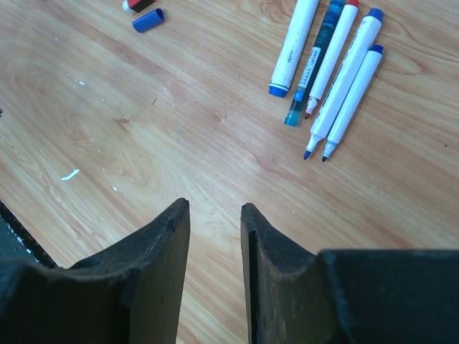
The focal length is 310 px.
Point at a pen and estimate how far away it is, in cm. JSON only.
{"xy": [365, 73], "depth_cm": 21.0}
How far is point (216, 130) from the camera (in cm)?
27.2
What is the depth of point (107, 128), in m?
0.329
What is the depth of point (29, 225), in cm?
39.9
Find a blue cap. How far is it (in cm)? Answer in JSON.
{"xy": [152, 19], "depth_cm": 28.5}
